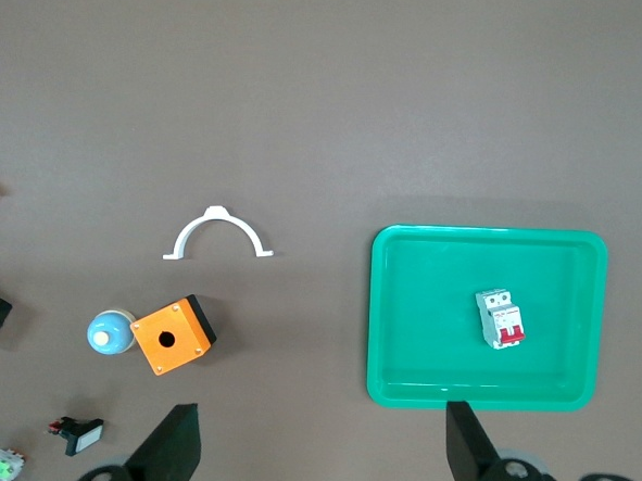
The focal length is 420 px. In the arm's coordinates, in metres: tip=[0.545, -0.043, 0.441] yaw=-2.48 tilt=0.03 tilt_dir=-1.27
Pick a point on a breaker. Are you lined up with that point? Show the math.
Breaker: pixel (500, 318)
Spot straight below the gripper: (337, 270)
Error right in the picture ≈ 0.216 m
Error up in the picture ≈ -0.061 m
Picture right, in the arm's axes = (cos(yaw), sin(yaw)) = (cos(-2.48), sin(-2.48)) = (-0.789, -0.614)
Picture up, in the arm's axes = (-sin(yaw), cos(yaw)) = (0.614, -0.789)
Move = error right × picture right + error up × picture up = 0.216 × (-0.789, -0.614) + (-0.061) × (0.614, -0.789) = (-0.208, -0.084) m
New position = tip + move = (0.545, -0.043) + (-0.208, -0.084) = (0.337, -0.127) m
Distance to move = √((-0.208)² + (-0.084)²) = 0.224 m
Lined up (within 0.02 m)? 0.224 ≥ 0.02, so no
